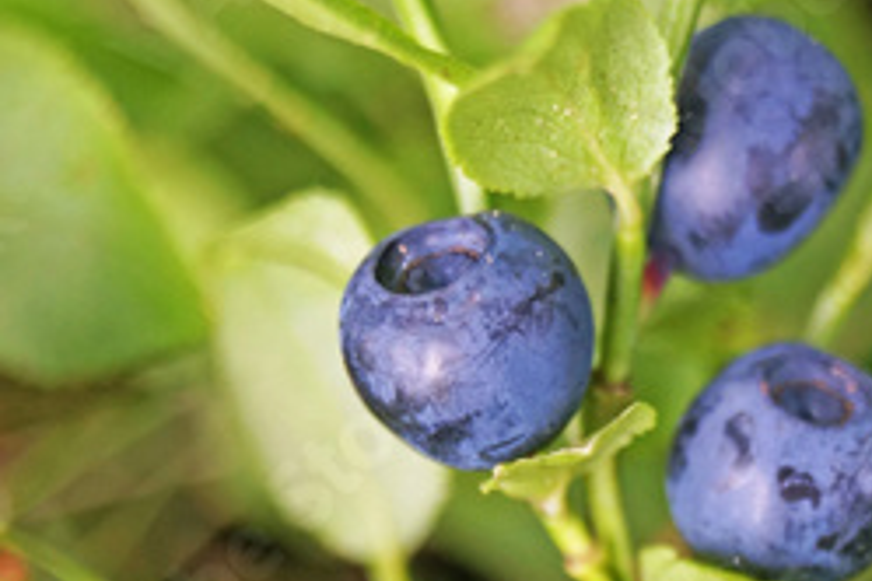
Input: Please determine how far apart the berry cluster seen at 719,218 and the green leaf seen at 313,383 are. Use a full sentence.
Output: The distance separating the berry cluster seen at 719,218 and the green leaf seen at 313,383 is roughly 2.2 centimeters.
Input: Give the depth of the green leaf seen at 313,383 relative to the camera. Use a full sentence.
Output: The camera sees the green leaf seen at 313,383 at a depth of 10.1 centimeters.
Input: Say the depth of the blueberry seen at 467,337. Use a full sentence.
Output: The blueberry seen at 467,337 appears at a camera distance of 7.6 centimeters.
